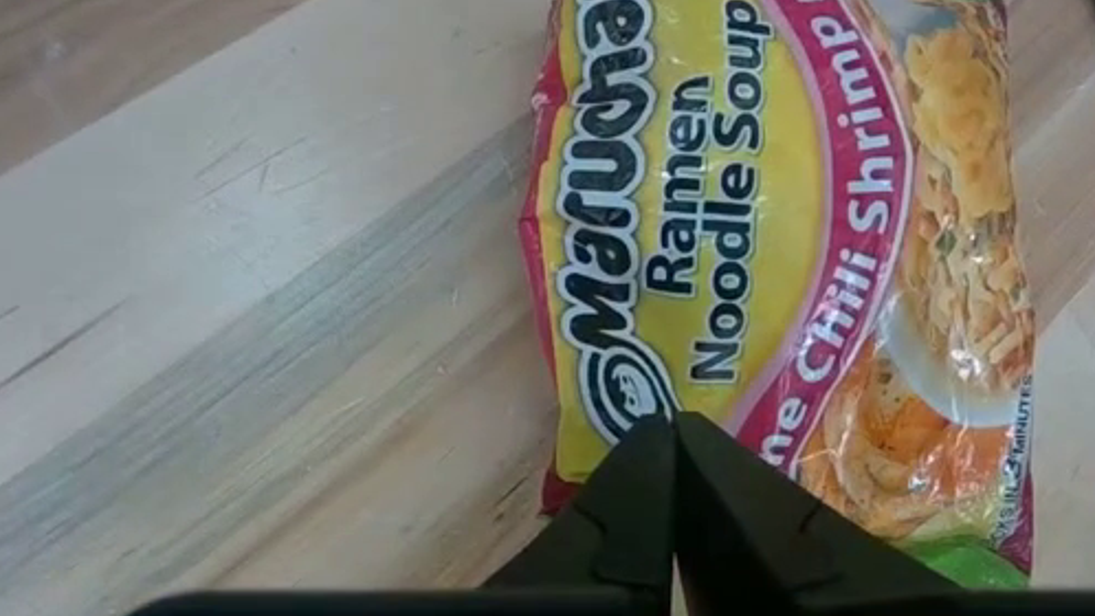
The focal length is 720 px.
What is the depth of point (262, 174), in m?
0.141
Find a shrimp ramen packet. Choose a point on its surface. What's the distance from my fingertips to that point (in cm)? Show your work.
Where the fingertips would meet: pixel (679, 446), depth ~ 11.0 cm
Shrimp ramen packet: pixel (772, 249), depth ~ 12.7 cm
Ahead = object depth - fingertip depth = 12.7 - 11.0 = 1.7 cm
Right of the fingertips ~ 1.8 cm
Down from the fingertips ~ -3.2 cm
Distance = sqrt(ahead**2 + right**2 + down**2) = sqrt(1.7**2 + 1.8**2 + (-3.2)**2) = 4.0 cm
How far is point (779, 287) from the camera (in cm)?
12.8
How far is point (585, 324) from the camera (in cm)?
12.2
